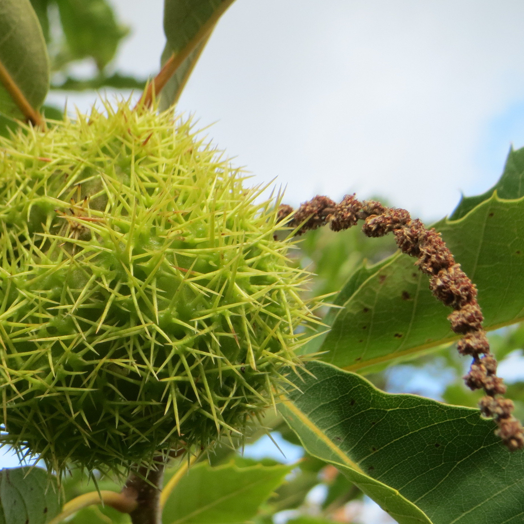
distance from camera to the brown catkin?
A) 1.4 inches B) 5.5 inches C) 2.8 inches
B

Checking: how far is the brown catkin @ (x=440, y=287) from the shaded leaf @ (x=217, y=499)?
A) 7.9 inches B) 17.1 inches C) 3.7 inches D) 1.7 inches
C

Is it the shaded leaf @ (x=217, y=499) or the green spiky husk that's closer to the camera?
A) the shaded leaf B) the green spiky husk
B

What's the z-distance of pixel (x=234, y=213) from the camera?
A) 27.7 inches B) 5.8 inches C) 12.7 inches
B

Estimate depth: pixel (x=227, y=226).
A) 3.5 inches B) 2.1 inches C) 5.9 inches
C

